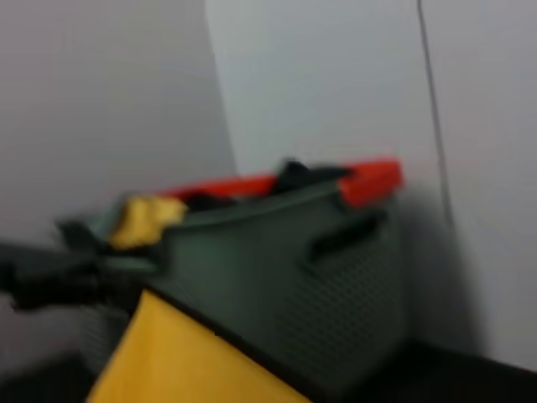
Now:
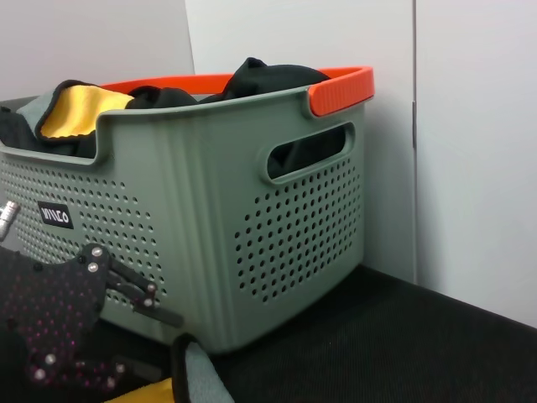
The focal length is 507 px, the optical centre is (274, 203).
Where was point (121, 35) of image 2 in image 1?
[172, 152]
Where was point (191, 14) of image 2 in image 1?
[232, 126]
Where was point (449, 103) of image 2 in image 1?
[475, 183]
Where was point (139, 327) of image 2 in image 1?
out of view
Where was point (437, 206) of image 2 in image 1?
[480, 280]
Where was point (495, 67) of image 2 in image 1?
[511, 147]
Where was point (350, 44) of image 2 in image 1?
[376, 139]
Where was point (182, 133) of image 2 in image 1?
[233, 236]
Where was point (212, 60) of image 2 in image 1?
[253, 163]
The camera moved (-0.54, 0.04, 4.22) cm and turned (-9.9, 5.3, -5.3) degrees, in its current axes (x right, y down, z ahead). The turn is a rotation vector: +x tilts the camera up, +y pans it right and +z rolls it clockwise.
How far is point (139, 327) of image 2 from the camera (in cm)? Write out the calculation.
In image 1: out of view, so can't triangulate
Depth by eye ≈ 42.6 cm
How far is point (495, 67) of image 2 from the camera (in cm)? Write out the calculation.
In image 1: (511, 147)
Lens distortion: small
With the camera's turn undone = (511, 147) rotated by (9.9, -5.3, 5.3) degrees = (470, 80)
Parallax in x = 470 − 495 = -25 px
Pixels from centre = 470 − 274 = 196 px
Depth = (focal length × move right − pixels from centre × move ahead) ÷ parallax = (507 × (-0.54) − 196 × 4.22) ÷ (-25) = (-273.78 − 827.12) ÷ (-25) = -1100.9 ÷ (-25) = 44.0 cm
